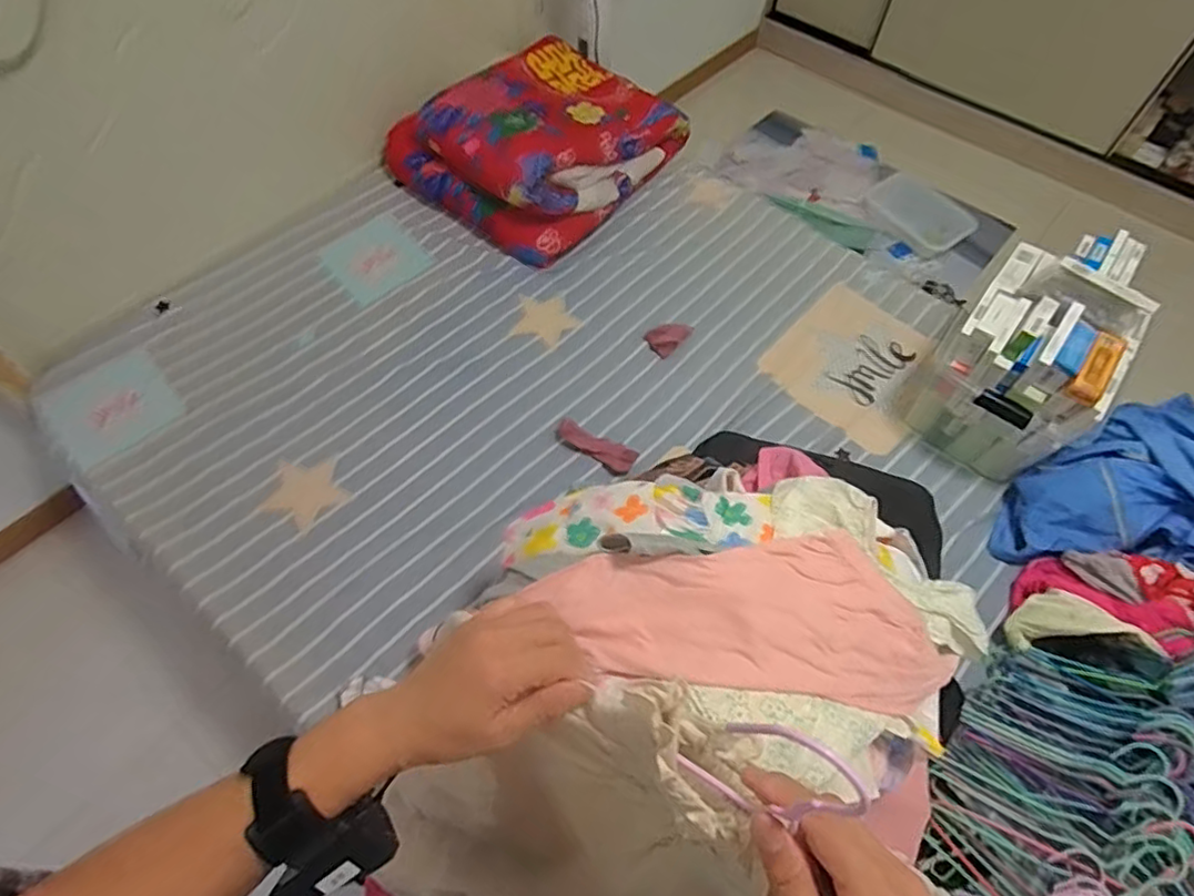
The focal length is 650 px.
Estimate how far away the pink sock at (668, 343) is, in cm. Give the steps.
Opposite edges: (657, 356), (688, 325)
Physical size ~ 9.3 cm
Apparent size = sqrt((688 - 657)**2 + (356 - 325)**2) = 44 px
Depth = focal length * physical size / apparent size = 650 * 9.3 / 44 = 137.4 cm
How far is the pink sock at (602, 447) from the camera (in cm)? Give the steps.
Opposite edges: (556, 426), (632, 466)
Physical size ~ 16.5 cm
Apparent size = sqrt((632 - 556)**2 + (466 - 426)**2) = 86 px
Depth = focal length * physical size / apparent size = 650 * 16.5 / 86 = 124.7 cm
